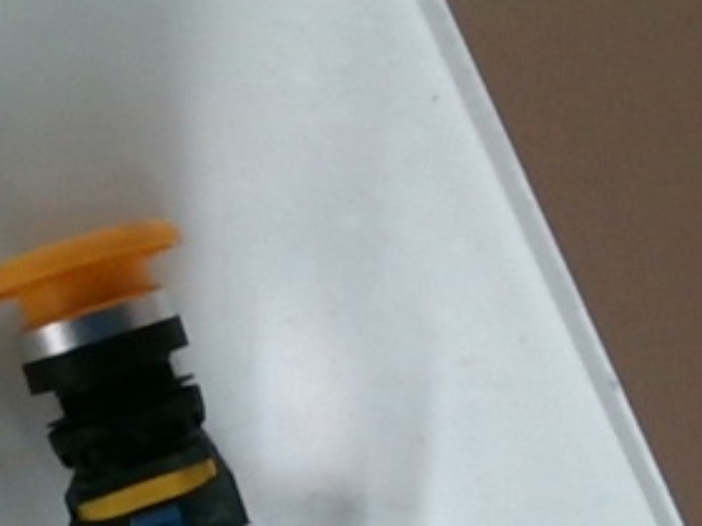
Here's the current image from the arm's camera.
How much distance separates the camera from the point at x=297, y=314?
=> Roughly 20.6 cm.
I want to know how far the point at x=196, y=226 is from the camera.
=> The depth is 20.2 cm.
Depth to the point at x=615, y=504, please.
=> It's about 21.6 cm away.
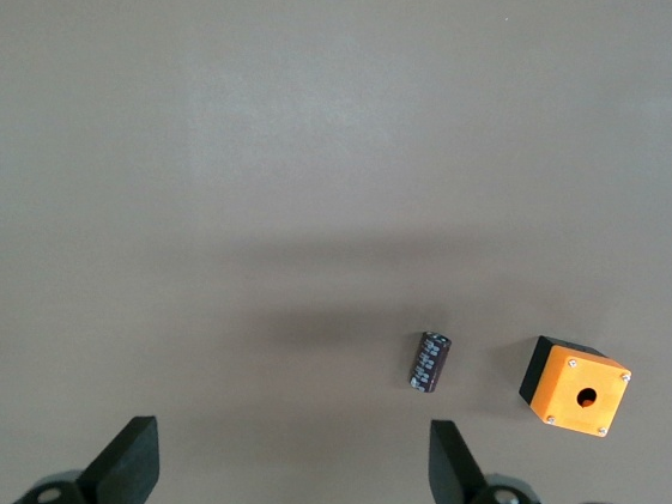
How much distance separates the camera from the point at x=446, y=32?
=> Roughly 47.0 cm.
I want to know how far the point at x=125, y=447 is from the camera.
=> The depth is 12.6 cm.
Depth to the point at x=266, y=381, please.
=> It's about 52.9 cm away.
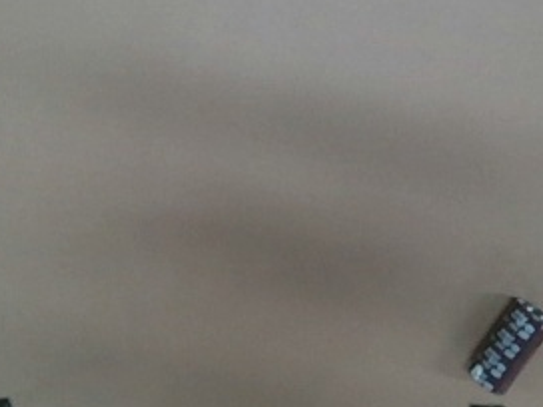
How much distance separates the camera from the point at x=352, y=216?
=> Roughly 52.2 cm.
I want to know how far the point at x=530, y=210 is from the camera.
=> The depth is 51.5 cm.
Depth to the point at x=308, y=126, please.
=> It's about 50.5 cm away.
